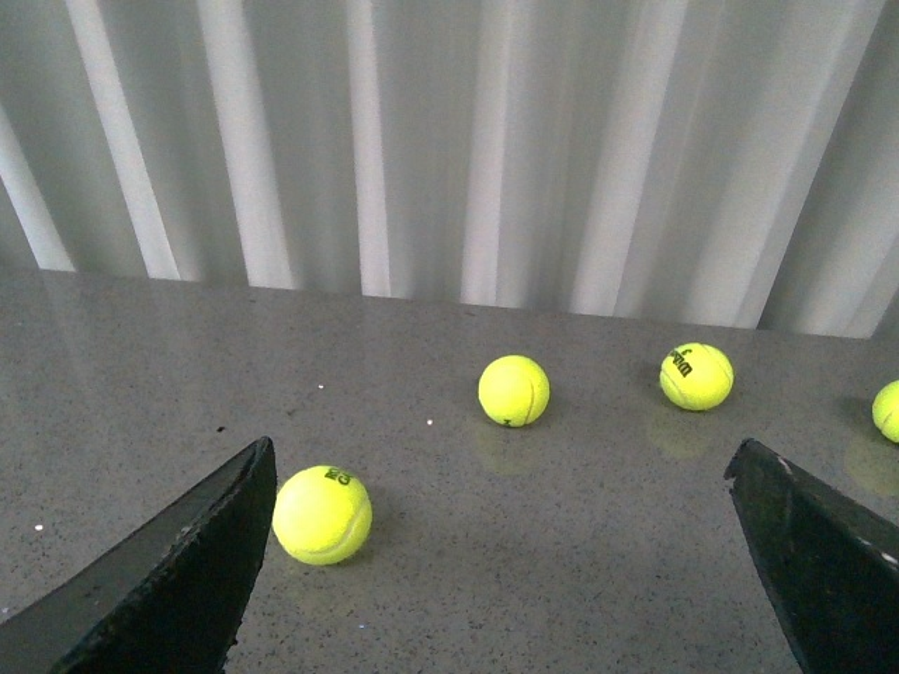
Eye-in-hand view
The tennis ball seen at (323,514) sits 29.4 cm from the gripper's fingertips.
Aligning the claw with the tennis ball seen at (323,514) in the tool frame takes 9.1 cm to the left and 21.0 cm down.
